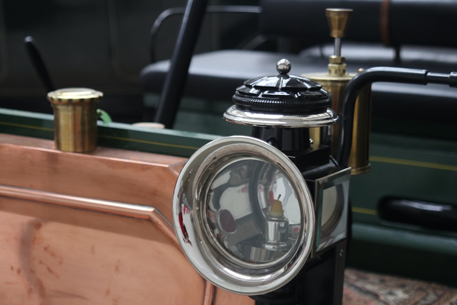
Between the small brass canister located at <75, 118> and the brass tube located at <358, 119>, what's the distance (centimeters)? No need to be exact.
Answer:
Estimated: 34 centimeters.
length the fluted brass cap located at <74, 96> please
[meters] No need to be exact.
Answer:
close to 0.07 meters
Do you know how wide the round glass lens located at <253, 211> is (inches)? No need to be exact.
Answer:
Something like 4 inches.
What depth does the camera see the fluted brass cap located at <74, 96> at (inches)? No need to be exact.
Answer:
The fluted brass cap located at <74, 96> sits about 41 inches away.
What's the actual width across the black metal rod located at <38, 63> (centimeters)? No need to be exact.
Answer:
2 centimeters or so.
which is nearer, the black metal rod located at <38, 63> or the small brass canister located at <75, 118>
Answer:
The small brass canister.
